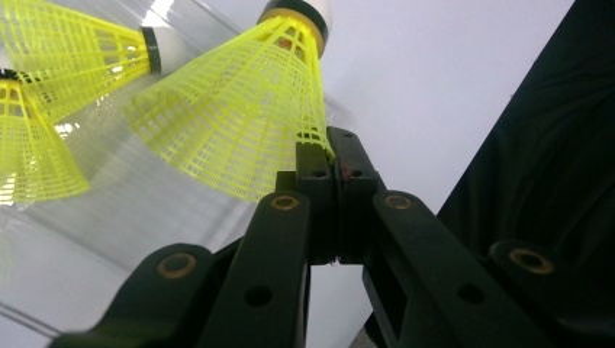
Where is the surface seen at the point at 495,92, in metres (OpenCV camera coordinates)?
(0.157, -0.069, 0.261)

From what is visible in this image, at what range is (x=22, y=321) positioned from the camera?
0.20 meters

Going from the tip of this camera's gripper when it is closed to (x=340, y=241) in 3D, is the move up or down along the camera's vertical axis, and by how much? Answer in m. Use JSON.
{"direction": "down", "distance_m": 0.023}

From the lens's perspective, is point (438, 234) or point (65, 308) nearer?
point (438, 234)

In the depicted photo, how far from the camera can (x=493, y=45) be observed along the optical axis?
10.18 inches

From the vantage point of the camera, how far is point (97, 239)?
0.20m

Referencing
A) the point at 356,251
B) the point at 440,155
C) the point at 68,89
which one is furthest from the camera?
the point at 440,155

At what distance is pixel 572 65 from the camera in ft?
1.09

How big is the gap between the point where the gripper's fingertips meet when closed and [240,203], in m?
0.13

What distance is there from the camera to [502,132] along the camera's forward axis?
0.32 meters

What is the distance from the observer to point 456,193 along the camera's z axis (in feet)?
1.01

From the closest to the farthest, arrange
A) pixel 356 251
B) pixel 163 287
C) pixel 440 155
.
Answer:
pixel 163 287 < pixel 356 251 < pixel 440 155

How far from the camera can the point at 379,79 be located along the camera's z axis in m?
0.24

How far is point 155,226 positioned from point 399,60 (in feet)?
0.70

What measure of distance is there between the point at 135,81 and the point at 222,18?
2.80 inches

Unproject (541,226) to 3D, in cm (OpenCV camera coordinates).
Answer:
(22.6, 5.1, 30.2)

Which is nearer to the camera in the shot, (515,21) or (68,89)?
(68,89)

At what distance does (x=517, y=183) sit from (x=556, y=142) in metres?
0.06

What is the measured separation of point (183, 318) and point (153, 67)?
0.17 meters

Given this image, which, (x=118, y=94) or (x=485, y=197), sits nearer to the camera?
(x=118, y=94)

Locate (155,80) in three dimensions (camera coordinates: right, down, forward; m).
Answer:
(-0.099, -0.061, 0.203)

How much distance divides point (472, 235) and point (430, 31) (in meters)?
0.20

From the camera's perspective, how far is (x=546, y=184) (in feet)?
1.00

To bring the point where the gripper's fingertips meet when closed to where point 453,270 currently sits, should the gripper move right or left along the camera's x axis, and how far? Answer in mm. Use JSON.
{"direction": "right", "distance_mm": 22}

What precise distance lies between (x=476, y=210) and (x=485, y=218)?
0.036 feet

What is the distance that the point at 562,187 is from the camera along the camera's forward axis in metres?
0.30

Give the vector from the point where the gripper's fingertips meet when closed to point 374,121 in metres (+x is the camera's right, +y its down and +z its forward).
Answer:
(0.046, -0.036, 0.132)
